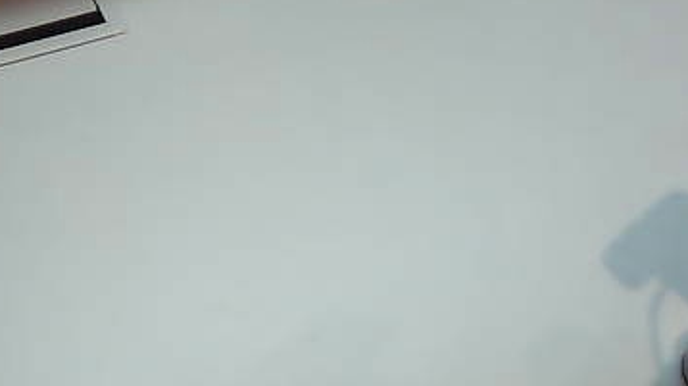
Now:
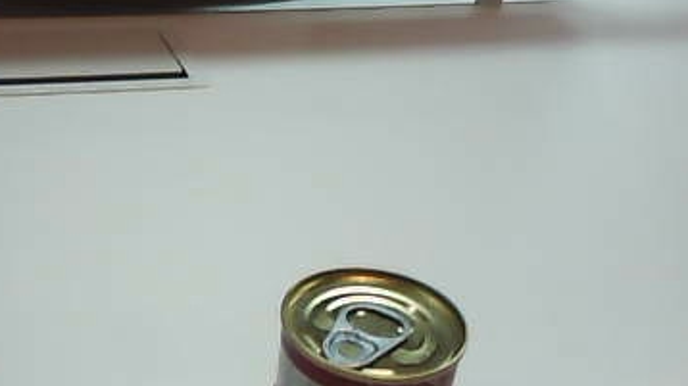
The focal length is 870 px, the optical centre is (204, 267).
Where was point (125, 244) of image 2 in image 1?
[78, 286]
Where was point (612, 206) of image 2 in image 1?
[502, 156]
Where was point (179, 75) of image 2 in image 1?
[96, 19]
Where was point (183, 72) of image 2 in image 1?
[99, 12]
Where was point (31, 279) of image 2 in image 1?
[6, 346]
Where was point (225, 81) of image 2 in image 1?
[142, 20]
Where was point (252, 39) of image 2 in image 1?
out of view
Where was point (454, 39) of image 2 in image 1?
out of view
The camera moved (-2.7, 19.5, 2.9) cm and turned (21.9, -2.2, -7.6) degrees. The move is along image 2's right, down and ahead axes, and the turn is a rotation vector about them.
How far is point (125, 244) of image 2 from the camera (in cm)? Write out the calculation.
Same point in image 1: (78, 286)
Lens distortion: small
With the camera's turn undone = (78, 286) rotated by (-21.9, 2.2, 7.6) degrees = (78, 620)
Disparity in y = 620 - 244 = 376 px
Pixels from centre = 620 - 267 = 353 px
Depth = (focal length * move down - pixels from centre * move ahead) / disparity = (870 * 19.5 - 353 * 2.9) / 376 = (16965 - 1023.7) / 376 = 15941.3 / 376 = 42.4 cm
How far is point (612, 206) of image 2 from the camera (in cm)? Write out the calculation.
Same point in image 1: (502, 156)
Lens distortion: small
With the camera's turn undone = (502, 156) rotated by (-21.9, 2.2, 7.6) degrees = (541, 540)
Disparity in y = 540 - 206 = 334 px
Pixels from centre = 540 - 267 = 273 px
Depth = (focal length * move down - pixels from centre * move ahead) / disparity = (870 * 19.5 - 273 * 2.9) / 334 = (16965 - 791.7) / 334 = 16173.3 / 334 = 48.4 cm
